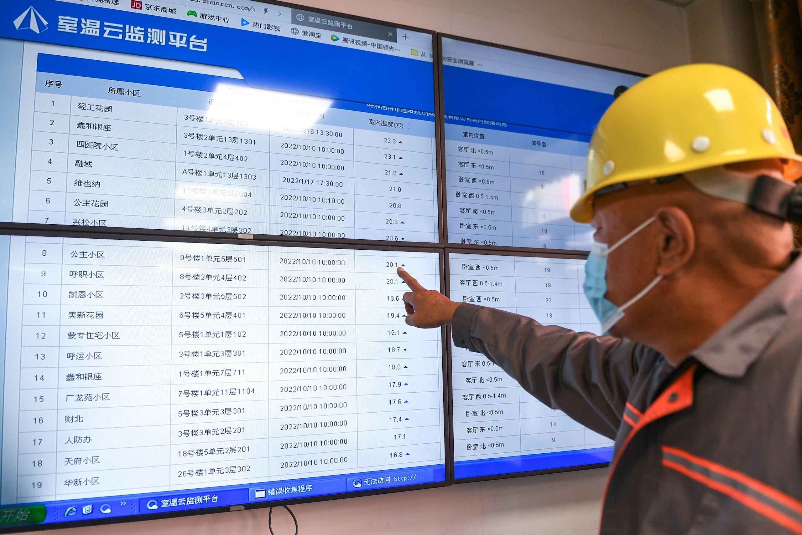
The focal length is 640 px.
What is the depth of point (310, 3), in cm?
163.7
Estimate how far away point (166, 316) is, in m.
1.372
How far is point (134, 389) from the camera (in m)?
1.332
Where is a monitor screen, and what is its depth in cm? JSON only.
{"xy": [495, 393], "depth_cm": 162.6}
